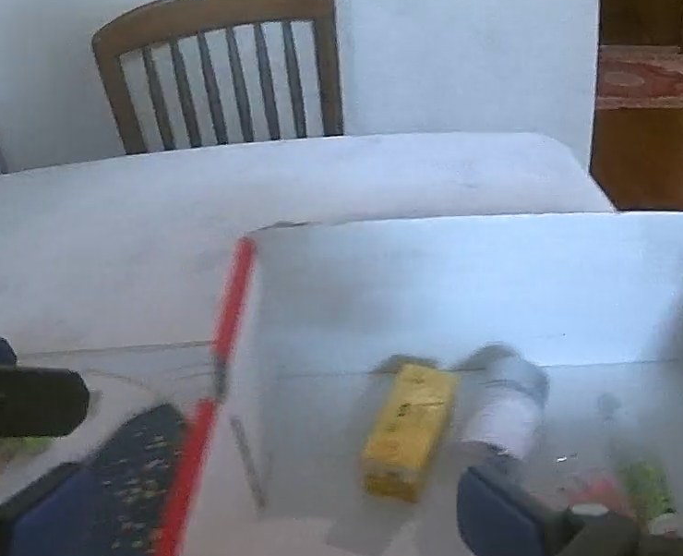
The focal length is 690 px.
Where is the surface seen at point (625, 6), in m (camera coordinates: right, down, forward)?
(1.251, -1.186, 2.654)

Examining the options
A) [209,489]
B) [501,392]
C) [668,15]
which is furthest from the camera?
[668,15]

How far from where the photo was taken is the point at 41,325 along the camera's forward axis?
495 mm

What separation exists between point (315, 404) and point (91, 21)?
109.8 cm

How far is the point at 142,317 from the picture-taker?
0.49 metres

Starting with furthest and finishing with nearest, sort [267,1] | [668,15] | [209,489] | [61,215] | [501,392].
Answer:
[668,15] > [267,1] > [61,215] > [501,392] > [209,489]

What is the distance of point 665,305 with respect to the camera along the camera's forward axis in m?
0.38

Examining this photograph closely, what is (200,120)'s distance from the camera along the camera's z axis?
1.34 metres

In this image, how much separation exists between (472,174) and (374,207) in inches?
3.97

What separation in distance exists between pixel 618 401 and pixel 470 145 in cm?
33.4

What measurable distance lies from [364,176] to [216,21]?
2.416 ft

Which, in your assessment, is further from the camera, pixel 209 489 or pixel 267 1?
pixel 267 1

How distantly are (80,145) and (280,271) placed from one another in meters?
1.16

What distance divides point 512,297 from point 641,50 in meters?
2.87

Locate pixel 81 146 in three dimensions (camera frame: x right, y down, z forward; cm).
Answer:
(-55.1, -28.8, 138.2)

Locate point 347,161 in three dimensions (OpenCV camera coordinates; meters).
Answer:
(0.006, -0.110, 0.646)

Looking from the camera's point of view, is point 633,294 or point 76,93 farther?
point 76,93

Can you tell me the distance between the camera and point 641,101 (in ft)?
7.88

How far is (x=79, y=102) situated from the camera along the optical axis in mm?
1320

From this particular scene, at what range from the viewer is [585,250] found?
14.42 inches

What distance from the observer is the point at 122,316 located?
1.631 feet

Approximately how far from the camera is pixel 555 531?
9.5cm

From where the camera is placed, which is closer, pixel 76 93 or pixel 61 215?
pixel 61 215
